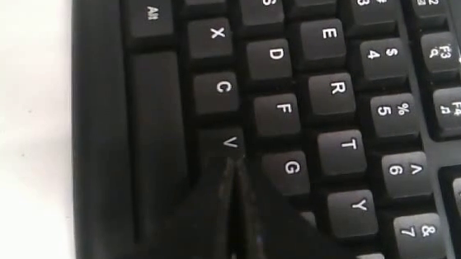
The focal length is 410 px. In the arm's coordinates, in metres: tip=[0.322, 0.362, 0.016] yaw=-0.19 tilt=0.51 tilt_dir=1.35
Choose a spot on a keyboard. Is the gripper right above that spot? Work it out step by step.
Keyboard: pixel (312, 37)
Where the gripper would land: (233, 205)
Offset right in the picture ≈ 0.026 m
Offset up in the picture ≈ 0.055 m
Picture right, in the arm's axes = (cos(yaw), sin(yaw)) = (cos(-0.19), sin(-0.19)) = (0.982, -0.189)
Picture up, in the arm's axes = (-sin(yaw), cos(yaw)) = (0.189, 0.982)
Move = offset right × picture right + offset up × picture up = 0.026 × (0.982, -0.189) + 0.055 × (0.189, 0.982) = (0.036, 0.049) m
Target = tip + move = (0.322, 0.362) + (0.036, 0.049) = (0.358, 0.411) m
Distance to move = √(0.036² + 0.049²) = 0.061 m
Lined up (within 0.02 m)? 0.061 ≥ 0.02, so no
